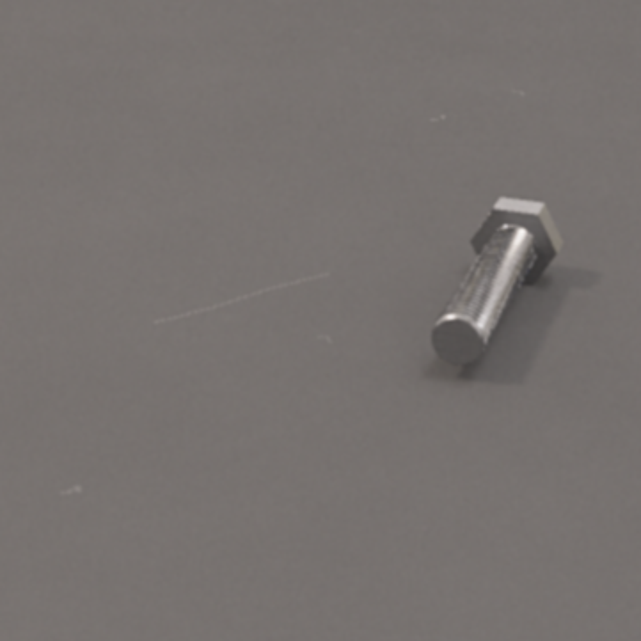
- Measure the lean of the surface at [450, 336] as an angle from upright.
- 0 deg.
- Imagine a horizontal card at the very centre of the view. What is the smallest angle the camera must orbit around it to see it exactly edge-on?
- 25 deg.
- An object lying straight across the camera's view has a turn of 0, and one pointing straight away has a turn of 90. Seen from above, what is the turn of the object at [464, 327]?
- 71 deg.
